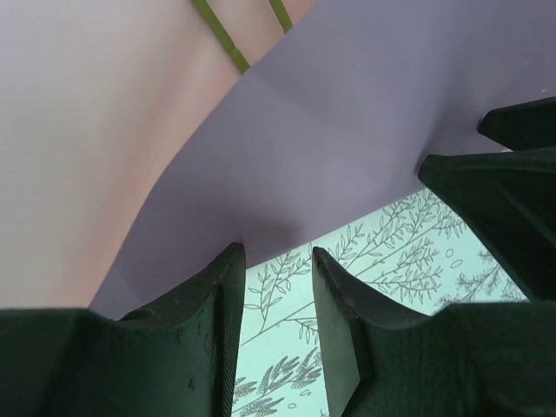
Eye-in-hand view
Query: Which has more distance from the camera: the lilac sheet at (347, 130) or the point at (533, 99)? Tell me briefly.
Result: The point at (533, 99) is more distant.
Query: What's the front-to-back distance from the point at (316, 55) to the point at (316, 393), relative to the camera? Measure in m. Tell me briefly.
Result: 0.047 meters farther.
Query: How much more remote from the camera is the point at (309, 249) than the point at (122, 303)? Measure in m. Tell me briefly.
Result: Around 0.027 meters, I think.
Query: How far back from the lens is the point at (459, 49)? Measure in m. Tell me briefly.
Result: It's 0.186 meters away.
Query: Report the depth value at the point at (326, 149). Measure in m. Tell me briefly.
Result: Roughly 0.166 meters from the viewpoint.
